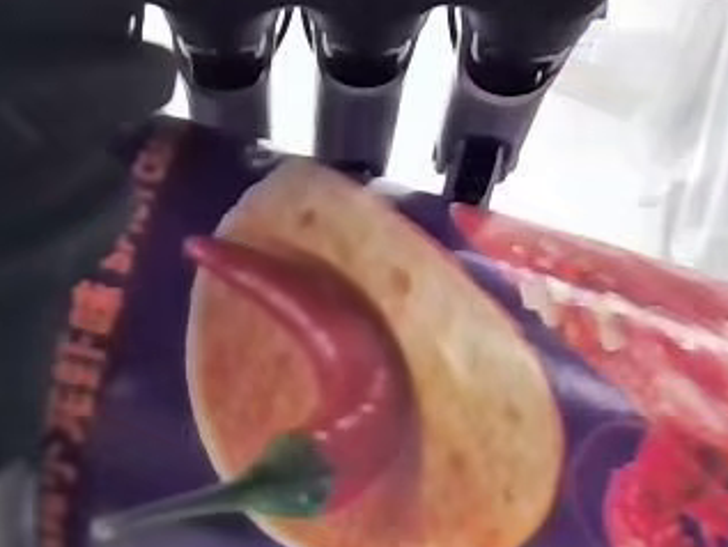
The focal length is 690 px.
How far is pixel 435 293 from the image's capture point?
9.7 cm

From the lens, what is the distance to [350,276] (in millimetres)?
94

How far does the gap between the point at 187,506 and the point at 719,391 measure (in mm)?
74

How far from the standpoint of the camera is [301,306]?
0.293 ft

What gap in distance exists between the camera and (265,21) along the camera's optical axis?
11.2 centimetres

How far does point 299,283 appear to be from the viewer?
90 millimetres

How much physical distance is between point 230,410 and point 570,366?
0.153 feet

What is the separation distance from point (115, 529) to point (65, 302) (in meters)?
0.032

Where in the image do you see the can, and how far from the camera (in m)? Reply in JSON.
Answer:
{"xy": [552, 447], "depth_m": 0.095}

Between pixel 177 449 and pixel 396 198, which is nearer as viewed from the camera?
pixel 177 449

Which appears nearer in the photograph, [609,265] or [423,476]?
[423,476]

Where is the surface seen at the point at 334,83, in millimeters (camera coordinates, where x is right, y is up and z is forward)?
(-6, 33, 128)

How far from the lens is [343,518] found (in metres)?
0.084

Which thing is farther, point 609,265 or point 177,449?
point 609,265

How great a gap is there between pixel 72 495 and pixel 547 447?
60mm

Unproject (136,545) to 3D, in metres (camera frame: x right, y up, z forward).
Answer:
(-0.027, -0.032, 0.077)

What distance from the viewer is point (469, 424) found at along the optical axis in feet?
0.304

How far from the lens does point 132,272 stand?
3.31 inches
